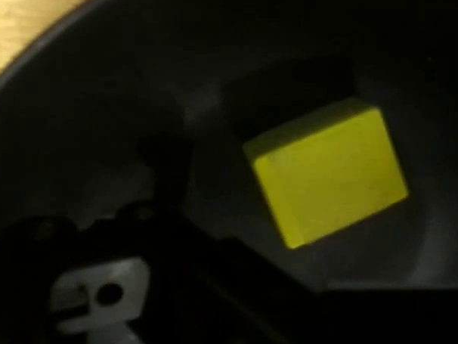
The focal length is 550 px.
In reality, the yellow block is 0.036 meters wide.
